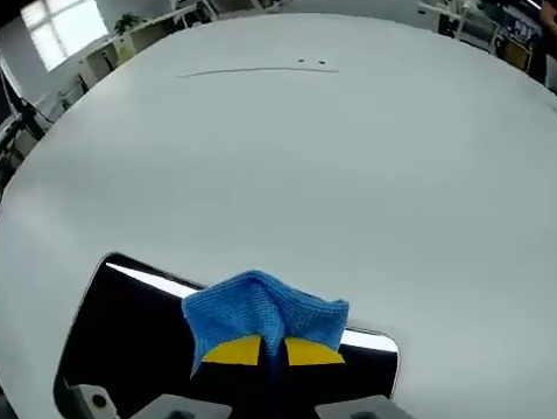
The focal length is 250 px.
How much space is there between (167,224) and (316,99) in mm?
220

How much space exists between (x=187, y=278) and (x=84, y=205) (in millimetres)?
177

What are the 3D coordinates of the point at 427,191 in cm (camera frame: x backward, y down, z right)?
(-18.3, -1.7, 12.8)

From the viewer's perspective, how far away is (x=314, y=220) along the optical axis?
0.579ft

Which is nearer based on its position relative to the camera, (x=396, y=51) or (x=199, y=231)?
(x=199, y=231)

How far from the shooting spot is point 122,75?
1.717 ft

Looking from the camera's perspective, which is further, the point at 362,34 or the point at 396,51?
the point at 362,34

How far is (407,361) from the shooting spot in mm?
112

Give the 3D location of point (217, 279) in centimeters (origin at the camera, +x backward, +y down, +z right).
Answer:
(-15.4, 4.6, -4.0)

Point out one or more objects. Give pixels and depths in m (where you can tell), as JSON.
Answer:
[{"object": "cloth", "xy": [263, 309], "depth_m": 0.110}, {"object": "mirror", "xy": [136, 336]}]

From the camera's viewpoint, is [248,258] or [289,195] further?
[289,195]

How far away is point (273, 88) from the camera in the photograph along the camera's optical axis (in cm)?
30.6

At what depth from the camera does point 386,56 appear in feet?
1.241

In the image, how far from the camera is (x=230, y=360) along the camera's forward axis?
0.080 meters

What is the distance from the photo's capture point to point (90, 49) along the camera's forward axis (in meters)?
2.479

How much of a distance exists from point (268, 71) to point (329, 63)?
102mm

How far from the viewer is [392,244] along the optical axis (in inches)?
6.28

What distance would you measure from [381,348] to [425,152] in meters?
0.190
